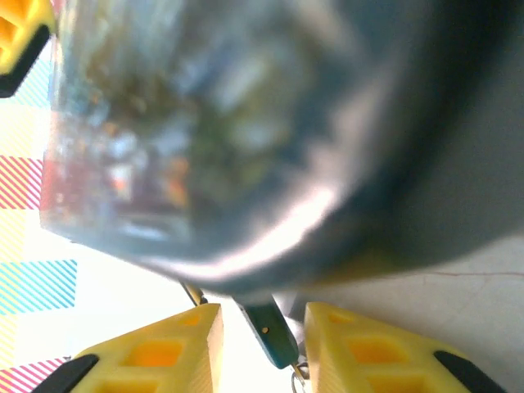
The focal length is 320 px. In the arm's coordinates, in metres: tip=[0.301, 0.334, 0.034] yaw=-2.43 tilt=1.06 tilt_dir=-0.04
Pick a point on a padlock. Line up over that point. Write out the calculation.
Padlock: at (269, 336)
Where the gripper would land: (263, 318)
Gap right in the picture ≈ -0.002 m
Gap up in the picture ≈ -0.005 m
Picture right, in the arm's axes = (cos(yaw), sin(yaw)) = (cos(-2.43), sin(-2.43)) = (-0.757, -0.653)
Picture up, in the arm's axes = (-sin(yaw), cos(yaw)) = (0.653, -0.757)
Move = gap right × picture right + gap up × picture up = -0.002 × (-0.757, -0.653) + (-0.005) × (0.653, -0.757) = (-0.002, 0.005) m
Goal = tip + move = (0.301, 0.334) + (-0.002, 0.005) = (0.299, 0.339) m
Distance to move = √((-0.002)² + 0.005²) = 0.005 m
Lined up before the move (within 0.02 m)? 0.005 < 0.02, so yes
